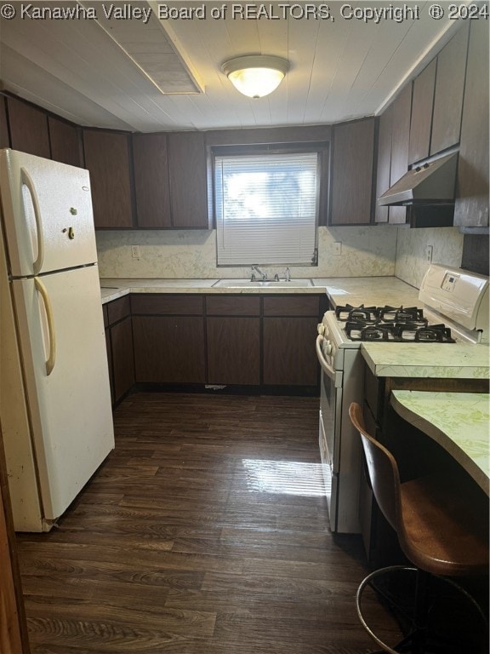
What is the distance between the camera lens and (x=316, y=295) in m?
3.19

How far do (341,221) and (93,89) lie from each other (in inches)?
76.9

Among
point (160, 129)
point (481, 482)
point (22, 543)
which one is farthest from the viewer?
point (160, 129)

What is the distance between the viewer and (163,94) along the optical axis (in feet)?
8.04

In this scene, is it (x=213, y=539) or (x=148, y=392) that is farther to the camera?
(x=148, y=392)

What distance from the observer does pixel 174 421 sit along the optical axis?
9.95 ft

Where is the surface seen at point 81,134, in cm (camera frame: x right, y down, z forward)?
(-129, -152, 329)

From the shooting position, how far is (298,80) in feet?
7.54

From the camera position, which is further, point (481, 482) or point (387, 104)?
point (387, 104)

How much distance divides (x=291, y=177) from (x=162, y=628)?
10.6ft

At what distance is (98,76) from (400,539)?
2.43 m

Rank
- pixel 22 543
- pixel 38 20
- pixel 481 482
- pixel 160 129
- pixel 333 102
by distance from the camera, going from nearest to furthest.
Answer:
1. pixel 481 482
2. pixel 38 20
3. pixel 22 543
4. pixel 333 102
5. pixel 160 129

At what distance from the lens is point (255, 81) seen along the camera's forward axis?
2.06 metres

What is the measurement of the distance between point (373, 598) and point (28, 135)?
3037 millimetres

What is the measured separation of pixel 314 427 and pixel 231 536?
1.18 metres

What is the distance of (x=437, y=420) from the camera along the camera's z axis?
3.88 feet

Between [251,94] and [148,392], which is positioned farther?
[148,392]

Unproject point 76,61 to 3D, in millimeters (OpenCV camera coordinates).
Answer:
(-797, -1251, 1973)

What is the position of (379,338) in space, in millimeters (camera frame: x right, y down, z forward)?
(555, 47, 1719)

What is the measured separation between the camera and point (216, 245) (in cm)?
379

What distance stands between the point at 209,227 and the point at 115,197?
32.0 inches

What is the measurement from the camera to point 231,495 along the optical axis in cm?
217

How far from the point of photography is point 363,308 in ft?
7.24
